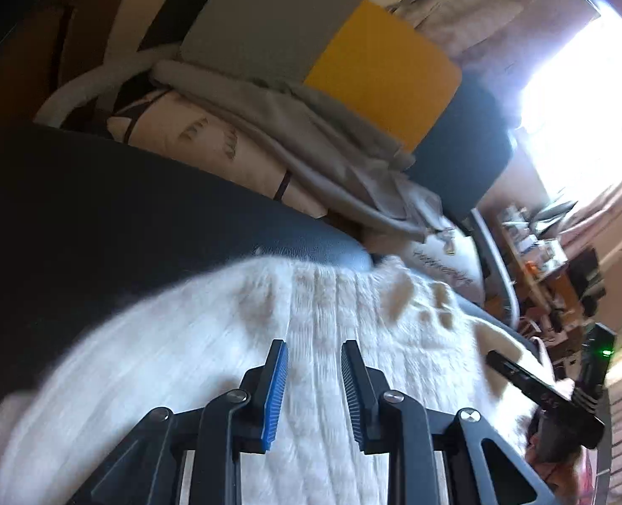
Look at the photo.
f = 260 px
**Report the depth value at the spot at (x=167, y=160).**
Around 203 mm.

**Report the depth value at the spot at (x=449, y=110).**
Around 610 mm.

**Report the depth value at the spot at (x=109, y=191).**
Around 154 mm.

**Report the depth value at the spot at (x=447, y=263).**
Around 621 mm.

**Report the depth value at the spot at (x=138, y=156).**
Around 187 mm.

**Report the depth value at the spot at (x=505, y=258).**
Around 1020 mm.

